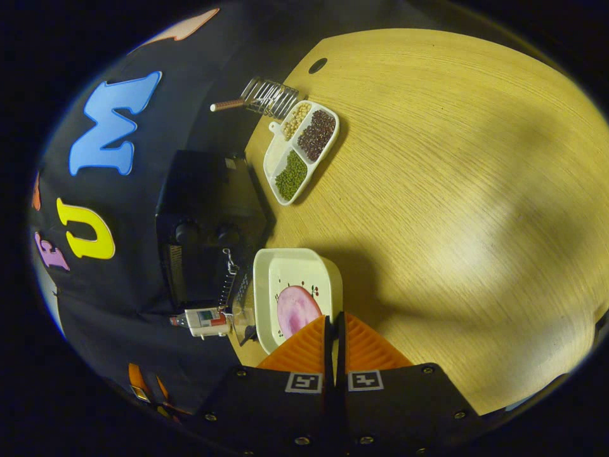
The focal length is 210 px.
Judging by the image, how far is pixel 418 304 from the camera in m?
0.13

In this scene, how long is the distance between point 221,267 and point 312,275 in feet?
0.95

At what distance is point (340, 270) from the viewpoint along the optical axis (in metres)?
0.21

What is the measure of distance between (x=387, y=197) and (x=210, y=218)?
9.32 inches

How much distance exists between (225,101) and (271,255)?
487mm

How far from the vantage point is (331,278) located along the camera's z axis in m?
0.14

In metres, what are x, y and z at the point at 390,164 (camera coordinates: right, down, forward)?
(0.076, -0.067, 0.164)

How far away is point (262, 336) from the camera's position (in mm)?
232

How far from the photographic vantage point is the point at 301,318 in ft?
0.59

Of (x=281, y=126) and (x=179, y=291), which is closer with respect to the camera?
(x=281, y=126)

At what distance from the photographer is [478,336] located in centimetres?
8.3

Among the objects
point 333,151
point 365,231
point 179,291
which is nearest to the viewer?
point 365,231

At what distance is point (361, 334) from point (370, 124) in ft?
0.71

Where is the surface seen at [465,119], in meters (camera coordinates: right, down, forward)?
(0.115, -0.096, 0.094)

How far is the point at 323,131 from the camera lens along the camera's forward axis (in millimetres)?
234

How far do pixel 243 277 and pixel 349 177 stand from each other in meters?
0.33

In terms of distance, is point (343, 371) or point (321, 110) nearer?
point (343, 371)

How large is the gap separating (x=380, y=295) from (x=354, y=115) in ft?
0.73

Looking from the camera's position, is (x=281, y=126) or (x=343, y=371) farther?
(x=281, y=126)

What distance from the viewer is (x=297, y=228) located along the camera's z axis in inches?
11.35

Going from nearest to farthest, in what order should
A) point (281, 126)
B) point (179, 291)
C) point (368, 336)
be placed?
point (368, 336), point (281, 126), point (179, 291)

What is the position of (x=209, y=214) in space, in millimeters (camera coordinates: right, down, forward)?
(-137, -23, 269)

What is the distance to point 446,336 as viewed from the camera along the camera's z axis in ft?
0.34
